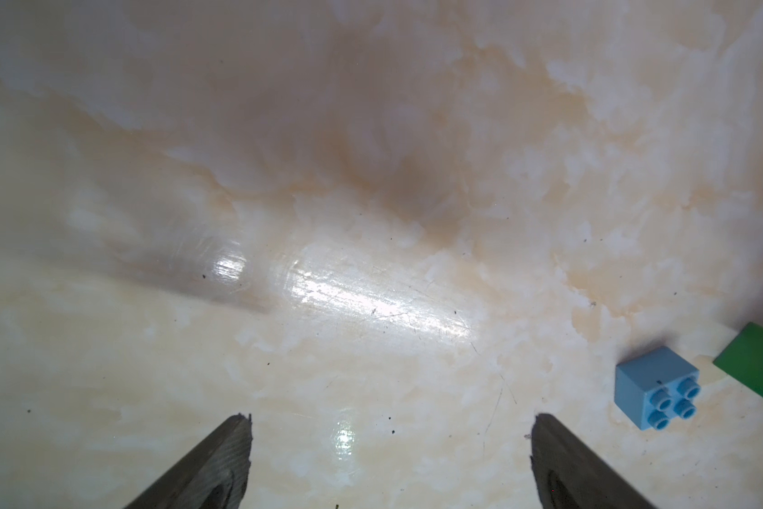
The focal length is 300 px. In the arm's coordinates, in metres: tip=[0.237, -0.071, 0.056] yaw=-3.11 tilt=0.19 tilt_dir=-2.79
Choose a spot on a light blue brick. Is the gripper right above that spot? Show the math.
Light blue brick: at (655, 392)
Where the gripper would land: (367, 340)
Offset right in the picture ≈ 0.150 m
Offset up in the picture ≈ -0.038 m
Picture right, in the arm's axes = (cos(yaw), sin(yaw)) = (cos(-3.11), sin(-3.11)) = (-1.000, -0.032)
Picture up, in the arm's axes = (-sin(yaw), cos(yaw)) = (0.032, -1.000)
Move = offset right · picture right + offset up · picture up = 0.150 · (-1.000, -0.032) + (-0.038) · (0.032, -1.000) = (-0.151, 0.033) m
Goal = tip + move = (0.237, -0.071) + (-0.151, 0.033) = (0.086, -0.038) m
Length of the move = √((-0.151)² + 0.033²) = 0.155 m
Lined up (within 0.02 m)? 0.155 ≥ 0.02, so no
